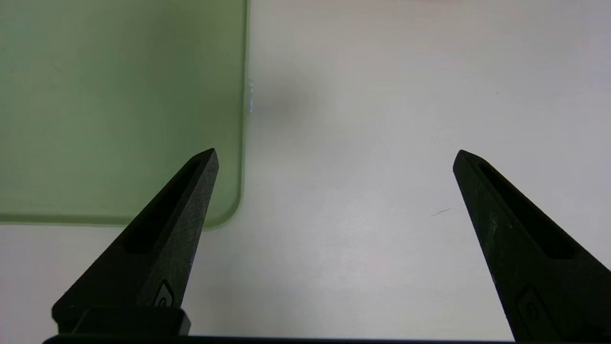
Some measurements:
Query: is the spot at pixel 426,181 further away than 130 mm from cam
True or false?
Result: true
Query: How much distance separates the camera from the spot at pixel 465,243?
Result: 316 mm
Query: Roughly how far is the spot at pixel 81,68 from the spot at pixel 247,103 in the actual scene?
Result: 151 mm
